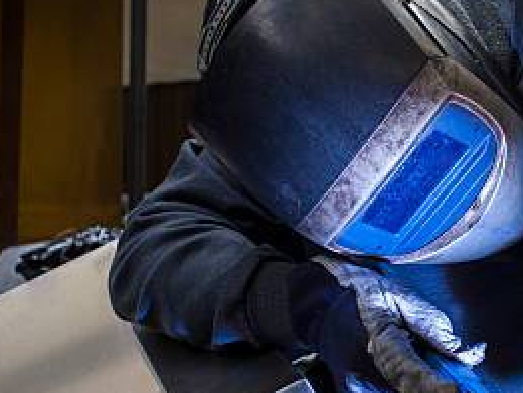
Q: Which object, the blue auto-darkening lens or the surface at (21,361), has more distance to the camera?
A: the surface at (21,361)
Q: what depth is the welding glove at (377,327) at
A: about 103.8 centimetres
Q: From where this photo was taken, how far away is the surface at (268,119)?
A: about 97.3 centimetres
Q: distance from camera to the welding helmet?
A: about 94.1 centimetres
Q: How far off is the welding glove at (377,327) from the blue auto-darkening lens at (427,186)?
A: about 12.5 centimetres
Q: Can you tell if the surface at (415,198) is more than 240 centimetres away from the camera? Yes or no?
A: no
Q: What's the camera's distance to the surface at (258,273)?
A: about 110.3 centimetres
